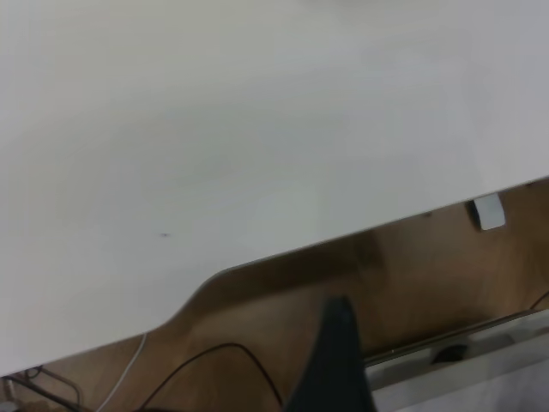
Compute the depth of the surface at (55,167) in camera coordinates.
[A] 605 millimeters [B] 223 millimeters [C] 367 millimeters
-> [C] 367 millimeters
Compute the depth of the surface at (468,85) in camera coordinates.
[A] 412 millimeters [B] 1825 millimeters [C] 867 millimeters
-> [A] 412 millimeters
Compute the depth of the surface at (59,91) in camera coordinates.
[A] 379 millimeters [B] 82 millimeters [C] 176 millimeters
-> [A] 379 millimeters
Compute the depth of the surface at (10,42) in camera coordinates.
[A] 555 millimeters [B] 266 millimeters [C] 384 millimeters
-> [C] 384 millimeters
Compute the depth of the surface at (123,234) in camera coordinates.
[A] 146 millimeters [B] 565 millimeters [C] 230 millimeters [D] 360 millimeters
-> [D] 360 millimeters
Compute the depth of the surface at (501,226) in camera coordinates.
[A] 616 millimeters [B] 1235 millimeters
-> [B] 1235 millimeters
